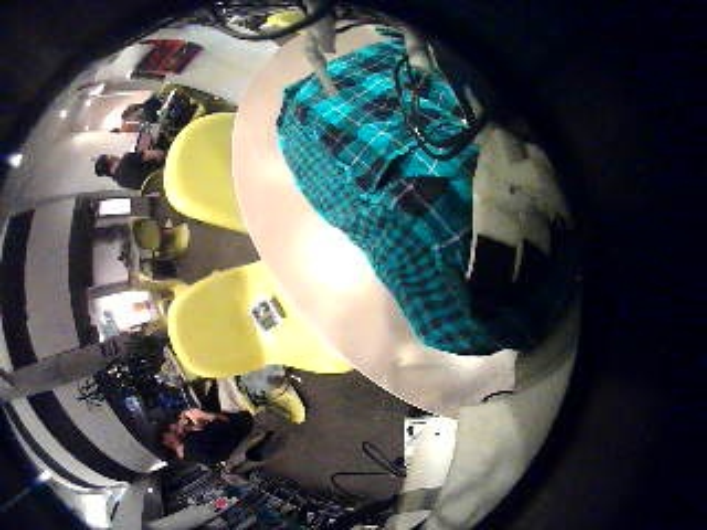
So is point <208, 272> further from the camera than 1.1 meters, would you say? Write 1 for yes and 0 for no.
1
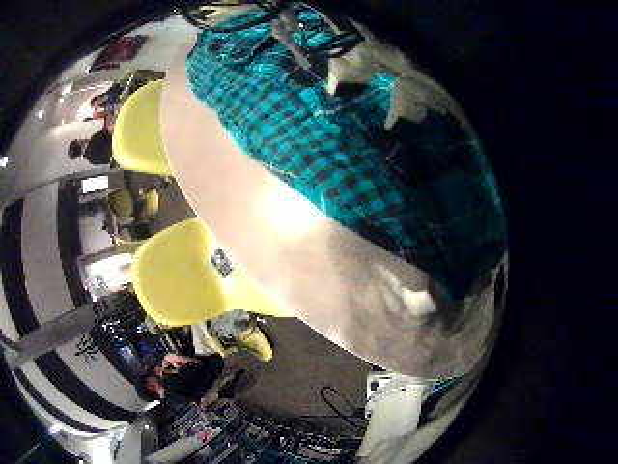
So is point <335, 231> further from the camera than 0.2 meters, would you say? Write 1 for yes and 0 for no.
0
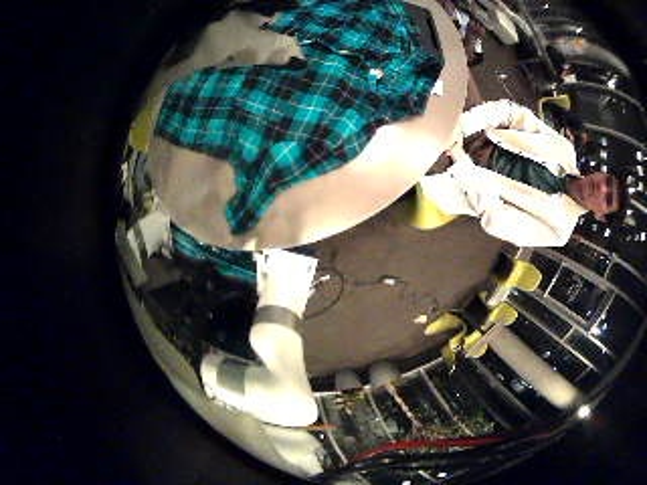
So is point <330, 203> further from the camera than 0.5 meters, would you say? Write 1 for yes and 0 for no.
0
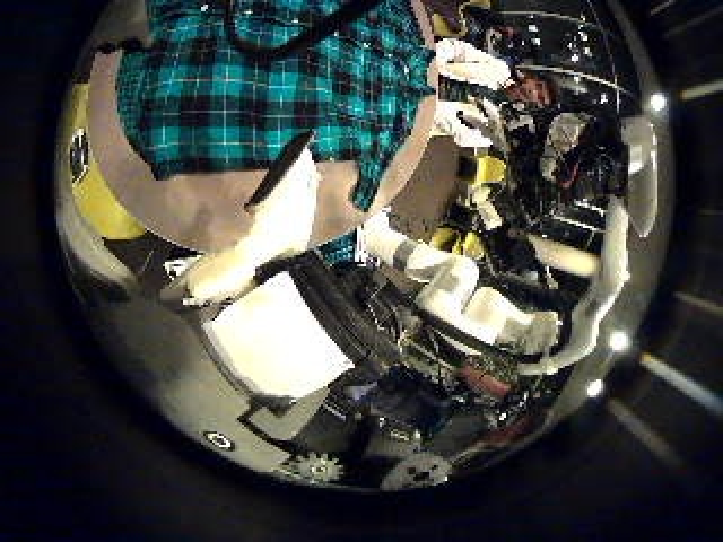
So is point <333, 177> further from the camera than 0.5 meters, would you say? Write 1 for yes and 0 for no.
0
